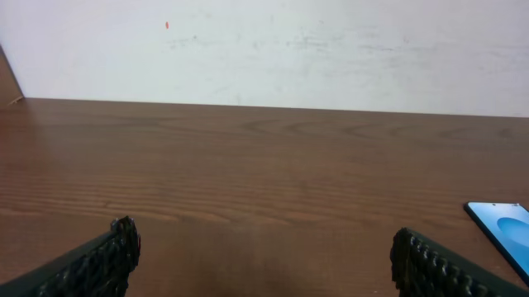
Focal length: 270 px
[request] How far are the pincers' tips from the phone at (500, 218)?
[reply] Roughly 37.8 cm.
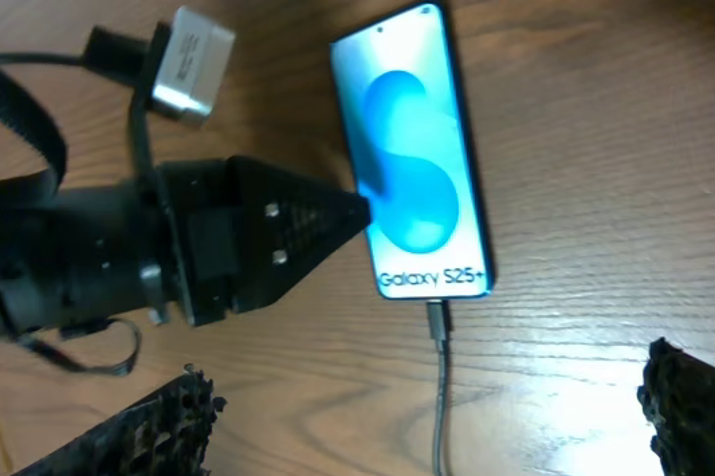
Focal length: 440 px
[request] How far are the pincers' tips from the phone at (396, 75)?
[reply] Roughly 18.5 cm.
